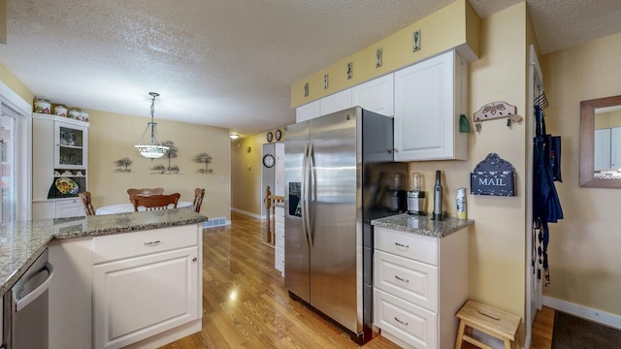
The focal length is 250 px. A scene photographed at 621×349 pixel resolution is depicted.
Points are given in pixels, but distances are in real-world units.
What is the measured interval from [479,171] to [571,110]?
4.08ft

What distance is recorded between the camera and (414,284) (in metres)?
1.63

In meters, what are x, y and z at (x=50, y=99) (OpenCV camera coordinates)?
(-3.94, -1.14, 3.78)

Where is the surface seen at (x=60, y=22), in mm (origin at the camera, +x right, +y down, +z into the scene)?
(-1890, -1149, 1885)

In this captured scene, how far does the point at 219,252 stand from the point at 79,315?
7.97 ft

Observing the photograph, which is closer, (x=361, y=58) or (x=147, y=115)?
(x=361, y=58)

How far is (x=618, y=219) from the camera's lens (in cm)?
198

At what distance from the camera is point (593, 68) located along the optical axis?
2.08m

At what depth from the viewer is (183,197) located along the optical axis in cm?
532

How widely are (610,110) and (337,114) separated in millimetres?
2227

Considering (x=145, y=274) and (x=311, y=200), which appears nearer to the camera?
(x=145, y=274)

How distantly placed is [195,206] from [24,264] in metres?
2.73

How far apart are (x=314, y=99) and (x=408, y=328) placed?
91.7 inches

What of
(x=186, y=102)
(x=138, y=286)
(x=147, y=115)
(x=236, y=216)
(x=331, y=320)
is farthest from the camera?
(x=236, y=216)

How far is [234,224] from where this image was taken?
19.7 feet

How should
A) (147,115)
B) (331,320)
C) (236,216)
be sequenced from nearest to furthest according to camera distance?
1. (331,320)
2. (147,115)
3. (236,216)

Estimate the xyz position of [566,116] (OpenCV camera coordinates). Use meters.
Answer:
(2.26, -0.51, 2.21)

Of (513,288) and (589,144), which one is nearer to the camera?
(513,288)

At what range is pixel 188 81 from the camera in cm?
305

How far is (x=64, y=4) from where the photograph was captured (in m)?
1.69

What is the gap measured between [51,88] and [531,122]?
525 centimetres

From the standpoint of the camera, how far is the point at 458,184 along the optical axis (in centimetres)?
195

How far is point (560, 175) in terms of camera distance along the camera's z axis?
2.08 metres
